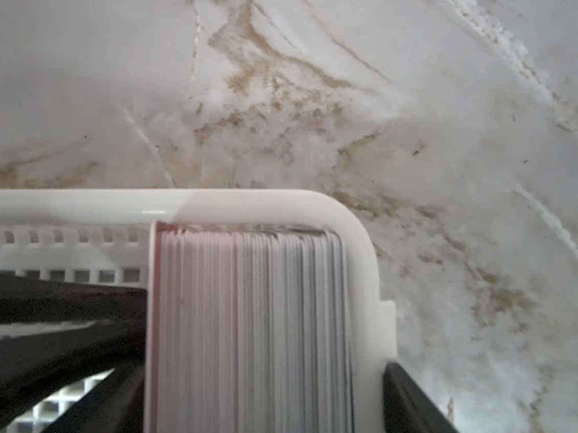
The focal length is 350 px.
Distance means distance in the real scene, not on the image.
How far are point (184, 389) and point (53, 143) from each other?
0.11m

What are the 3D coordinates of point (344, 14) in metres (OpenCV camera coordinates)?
(0.023, -0.078, 0.139)

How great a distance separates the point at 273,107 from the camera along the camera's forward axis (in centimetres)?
13.7

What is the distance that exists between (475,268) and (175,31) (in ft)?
0.49

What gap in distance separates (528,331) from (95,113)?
187mm

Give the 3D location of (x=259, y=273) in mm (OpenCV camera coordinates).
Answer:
(-7, 12, 80)

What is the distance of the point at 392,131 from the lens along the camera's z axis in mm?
139

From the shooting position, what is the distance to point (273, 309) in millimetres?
80

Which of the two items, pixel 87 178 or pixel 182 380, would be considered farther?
pixel 87 178

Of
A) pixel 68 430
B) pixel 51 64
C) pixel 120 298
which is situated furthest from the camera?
pixel 51 64

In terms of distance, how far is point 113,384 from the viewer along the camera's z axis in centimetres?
8.4

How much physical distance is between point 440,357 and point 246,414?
0.09m

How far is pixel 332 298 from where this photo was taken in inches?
3.25

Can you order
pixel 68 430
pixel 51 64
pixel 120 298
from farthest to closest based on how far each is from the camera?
1. pixel 51 64
2. pixel 120 298
3. pixel 68 430

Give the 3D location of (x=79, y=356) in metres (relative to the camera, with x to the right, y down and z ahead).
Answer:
(-0.050, 0.031, 0.082)

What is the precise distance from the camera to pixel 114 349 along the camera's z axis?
9.0 cm

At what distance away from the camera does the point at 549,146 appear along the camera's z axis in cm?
14.3

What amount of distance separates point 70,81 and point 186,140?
5.3 centimetres

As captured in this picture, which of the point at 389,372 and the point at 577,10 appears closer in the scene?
the point at 389,372

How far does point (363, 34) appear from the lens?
0.458ft

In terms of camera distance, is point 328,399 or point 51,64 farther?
point 51,64

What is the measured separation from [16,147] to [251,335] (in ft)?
0.41

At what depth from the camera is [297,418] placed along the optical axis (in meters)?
0.08
